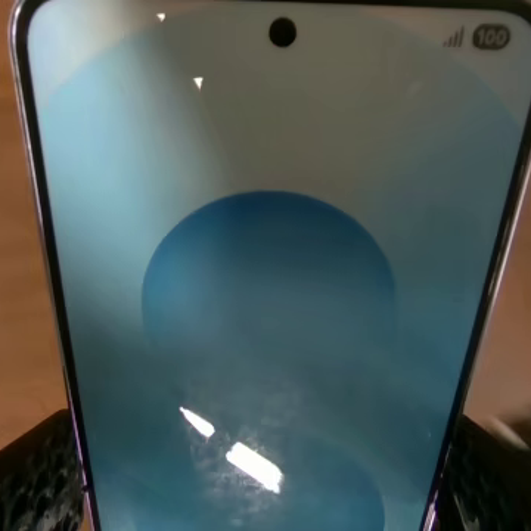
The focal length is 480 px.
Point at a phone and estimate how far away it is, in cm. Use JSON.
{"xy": [282, 142], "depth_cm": 6.6}
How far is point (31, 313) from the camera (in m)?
0.194
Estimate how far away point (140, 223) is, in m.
0.071
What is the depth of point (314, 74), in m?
0.062
